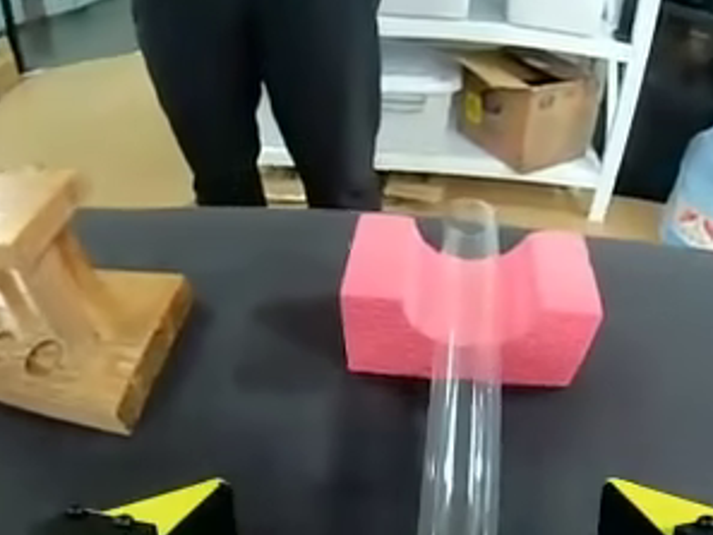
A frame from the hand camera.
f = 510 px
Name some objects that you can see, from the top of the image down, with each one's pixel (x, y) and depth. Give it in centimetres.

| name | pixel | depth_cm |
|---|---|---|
| white metal shelf | [459, 32] | 112.9 |
| white storage bin | [421, 87] | 126.3 |
| cardboard box | [531, 111] | 124.6 |
| white metal shelf | [459, 157] | 141.6 |
| pink foam block | [394, 305] | 15.4 |

